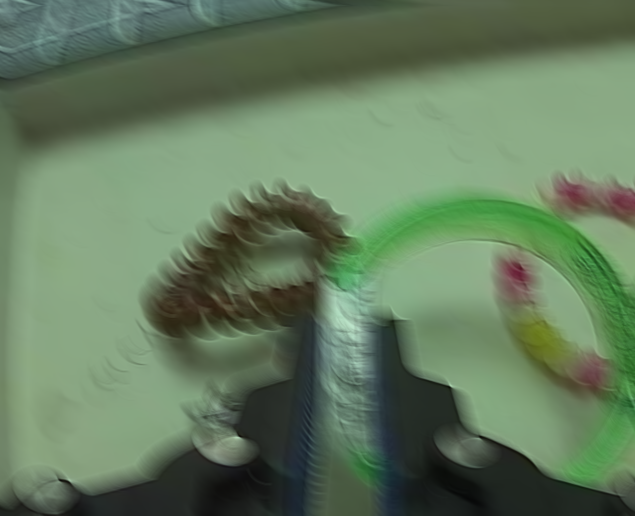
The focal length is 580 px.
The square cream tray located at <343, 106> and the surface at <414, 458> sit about 15 centimetres from each other.
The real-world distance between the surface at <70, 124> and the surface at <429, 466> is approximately 19 centimetres.
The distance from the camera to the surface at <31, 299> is 18 centimetres.
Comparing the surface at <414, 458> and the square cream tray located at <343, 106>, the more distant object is the square cream tray located at <343, 106>.
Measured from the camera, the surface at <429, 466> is 8 centimetres away.
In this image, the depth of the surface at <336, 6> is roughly 20 centimetres.
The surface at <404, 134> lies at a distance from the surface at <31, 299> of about 14 centimetres.
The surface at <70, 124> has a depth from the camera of 21 centimetres.
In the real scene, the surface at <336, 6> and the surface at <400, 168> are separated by 6 centimetres, point to point.
